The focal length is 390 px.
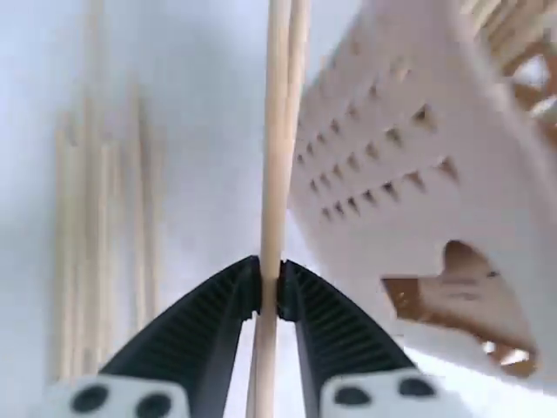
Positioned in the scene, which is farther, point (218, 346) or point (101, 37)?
point (101, 37)

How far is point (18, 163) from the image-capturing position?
0.187m

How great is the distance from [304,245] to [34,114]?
151 millimetres

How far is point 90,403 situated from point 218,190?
5.80 inches

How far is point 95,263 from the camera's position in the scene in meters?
0.192

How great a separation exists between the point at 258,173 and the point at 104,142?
0.080 m

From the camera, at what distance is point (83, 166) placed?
194 mm

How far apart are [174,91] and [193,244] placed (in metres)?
0.082

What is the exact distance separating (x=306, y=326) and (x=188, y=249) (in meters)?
0.118

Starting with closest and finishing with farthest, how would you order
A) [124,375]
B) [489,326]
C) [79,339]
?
[124,375], [489,326], [79,339]

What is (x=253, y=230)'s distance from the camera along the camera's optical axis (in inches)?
8.48

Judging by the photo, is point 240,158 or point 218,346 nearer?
point 218,346

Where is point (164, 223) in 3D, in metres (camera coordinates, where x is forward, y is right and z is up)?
(0.203, -0.063, -0.007)

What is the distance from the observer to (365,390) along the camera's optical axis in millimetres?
76

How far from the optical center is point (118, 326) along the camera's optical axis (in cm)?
19.3

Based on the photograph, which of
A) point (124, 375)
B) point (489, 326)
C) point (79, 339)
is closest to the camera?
point (124, 375)

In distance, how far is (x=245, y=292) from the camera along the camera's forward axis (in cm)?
11.8

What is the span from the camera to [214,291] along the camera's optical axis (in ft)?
0.367

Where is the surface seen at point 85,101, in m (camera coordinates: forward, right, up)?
(0.197, -0.100, 0.054)

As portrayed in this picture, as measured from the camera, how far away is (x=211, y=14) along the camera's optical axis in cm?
21.7

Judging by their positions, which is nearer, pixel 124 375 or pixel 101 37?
pixel 124 375

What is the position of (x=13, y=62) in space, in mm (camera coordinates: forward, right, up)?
(189, -132, 71)

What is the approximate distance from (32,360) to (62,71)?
139 mm
